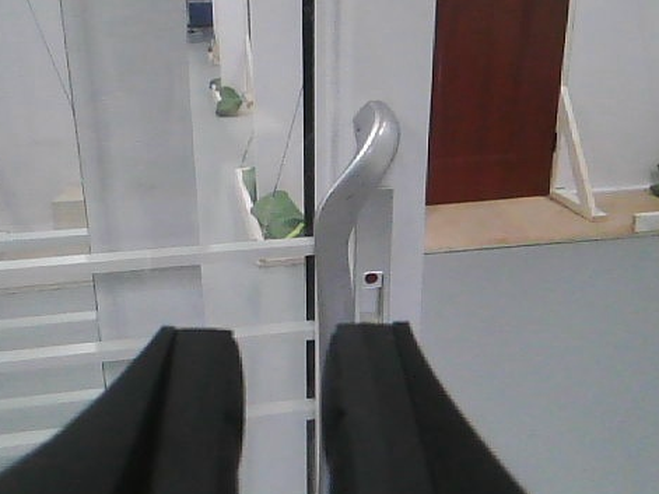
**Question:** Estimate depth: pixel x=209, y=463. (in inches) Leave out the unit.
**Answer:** 3.4

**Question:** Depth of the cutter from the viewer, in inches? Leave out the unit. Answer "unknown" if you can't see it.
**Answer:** unknown

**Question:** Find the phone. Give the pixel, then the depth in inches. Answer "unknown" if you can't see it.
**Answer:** unknown

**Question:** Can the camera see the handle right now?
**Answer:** Yep.

